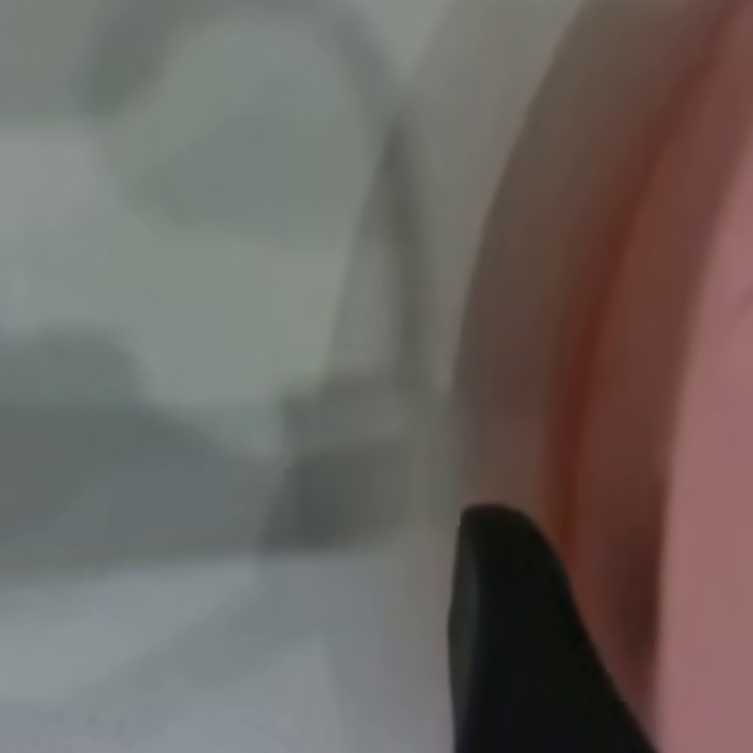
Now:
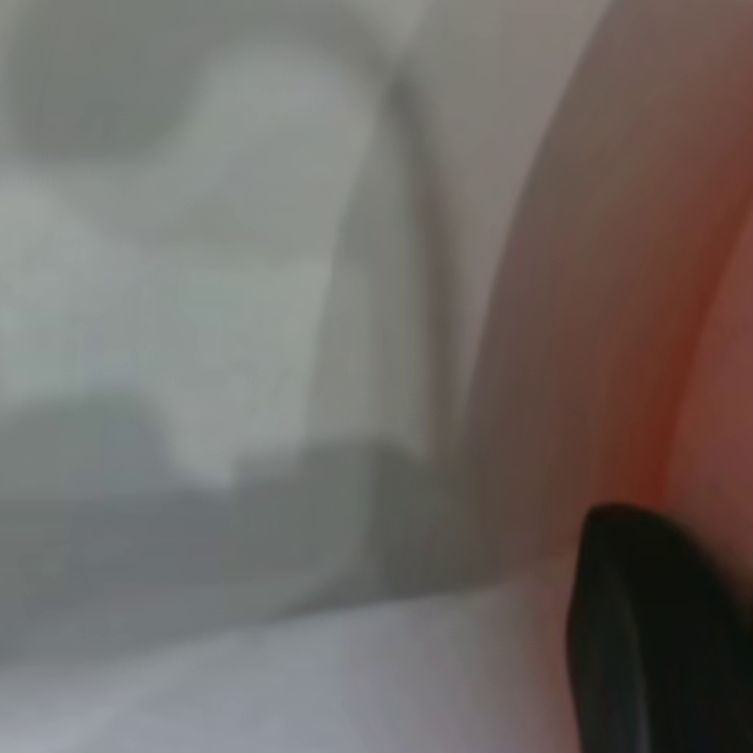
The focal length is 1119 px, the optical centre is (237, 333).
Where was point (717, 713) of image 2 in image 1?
on the gripper
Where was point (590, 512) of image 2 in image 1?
on the gripper
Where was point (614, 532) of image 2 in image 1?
on the gripper
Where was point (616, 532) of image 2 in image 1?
on the gripper
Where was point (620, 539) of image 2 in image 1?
on the gripper
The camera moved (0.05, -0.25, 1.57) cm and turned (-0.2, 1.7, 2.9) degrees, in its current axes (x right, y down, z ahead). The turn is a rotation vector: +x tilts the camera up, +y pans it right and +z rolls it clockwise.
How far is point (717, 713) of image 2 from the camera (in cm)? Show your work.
Match in image 1: it moves with the camera, so can't triangulate
Estimated depth ~ 8.7 cm
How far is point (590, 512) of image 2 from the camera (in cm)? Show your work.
Match in image 1: it moves with the camera, so can't triangulate
Estimated depth ~ 12.7 cm
